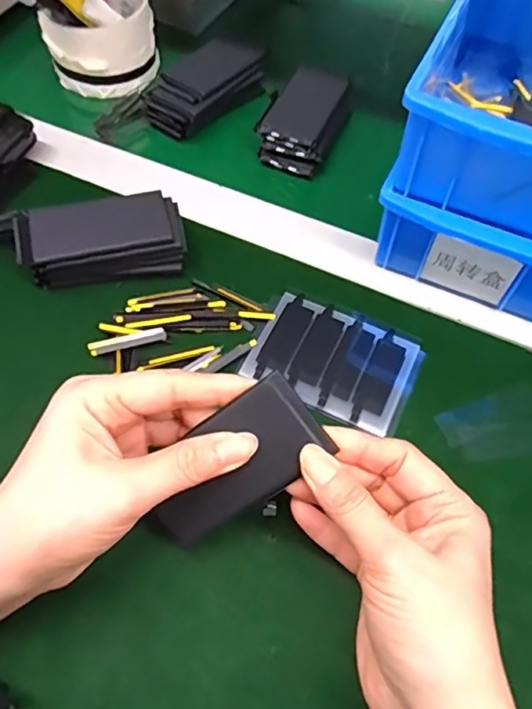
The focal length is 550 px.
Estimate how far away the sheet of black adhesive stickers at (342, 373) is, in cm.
34.2
